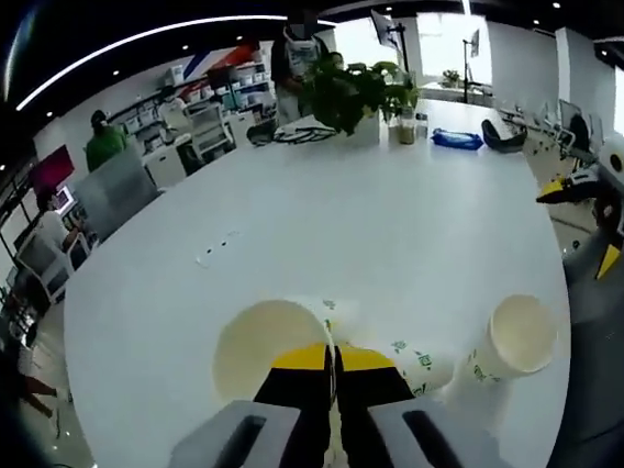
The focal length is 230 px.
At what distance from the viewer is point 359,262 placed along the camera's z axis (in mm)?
325

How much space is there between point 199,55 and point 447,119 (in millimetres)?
5591

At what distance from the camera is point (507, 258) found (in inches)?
10.08

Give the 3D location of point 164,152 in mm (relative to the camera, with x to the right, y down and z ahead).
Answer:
(-1675, -906, 2107)

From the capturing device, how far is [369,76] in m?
0.543

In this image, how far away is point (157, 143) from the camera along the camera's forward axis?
361.3 centimetres

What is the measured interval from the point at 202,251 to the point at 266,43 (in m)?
6.745

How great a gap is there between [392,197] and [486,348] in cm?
35.4

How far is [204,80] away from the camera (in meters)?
3.928

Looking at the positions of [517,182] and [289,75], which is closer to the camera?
[517,182]

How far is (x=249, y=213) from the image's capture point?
49.9cm

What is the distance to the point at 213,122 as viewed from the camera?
2452 millimetres

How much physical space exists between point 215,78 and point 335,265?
159.41 inches

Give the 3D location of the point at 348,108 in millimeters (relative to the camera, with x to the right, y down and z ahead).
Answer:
(104, -376, 616)

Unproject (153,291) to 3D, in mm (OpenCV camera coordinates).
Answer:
(-307, 109, 361)

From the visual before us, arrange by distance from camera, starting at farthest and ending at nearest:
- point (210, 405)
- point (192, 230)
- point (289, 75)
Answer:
point (289, 75)
point (192, 230)
point (210, 405)

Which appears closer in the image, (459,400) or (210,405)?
(459,400)

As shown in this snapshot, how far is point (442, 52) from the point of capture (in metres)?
3.279

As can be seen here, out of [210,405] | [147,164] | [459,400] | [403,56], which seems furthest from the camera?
[147,164]

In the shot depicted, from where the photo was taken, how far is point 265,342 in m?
0.141

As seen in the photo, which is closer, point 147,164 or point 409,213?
point 409,213

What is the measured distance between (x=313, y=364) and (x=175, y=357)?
272 millimetres

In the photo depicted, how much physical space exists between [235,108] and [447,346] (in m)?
4.121
